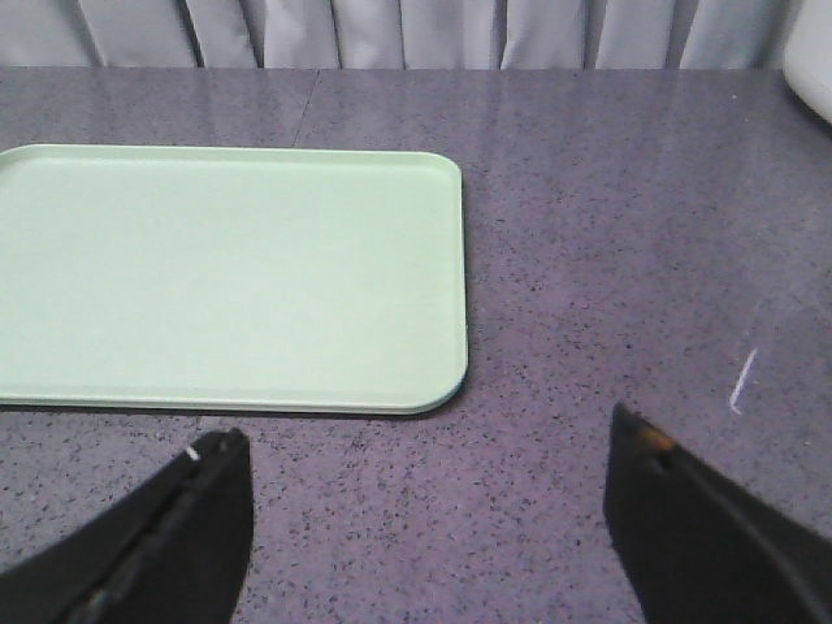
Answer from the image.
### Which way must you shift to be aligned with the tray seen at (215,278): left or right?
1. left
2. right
1

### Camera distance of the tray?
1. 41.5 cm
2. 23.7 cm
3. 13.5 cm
1

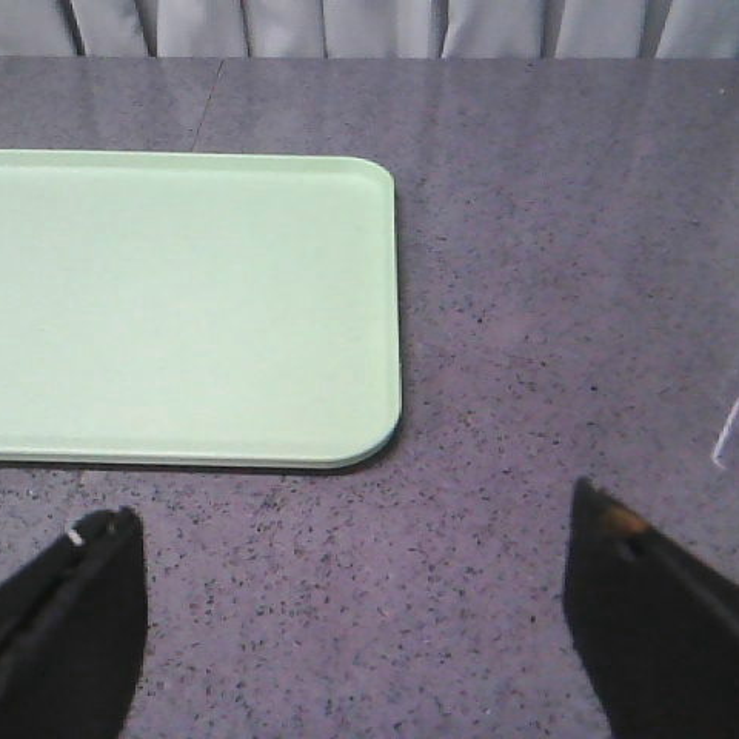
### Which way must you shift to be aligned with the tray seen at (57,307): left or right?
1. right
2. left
2

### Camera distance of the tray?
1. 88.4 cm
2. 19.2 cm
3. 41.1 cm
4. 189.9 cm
3

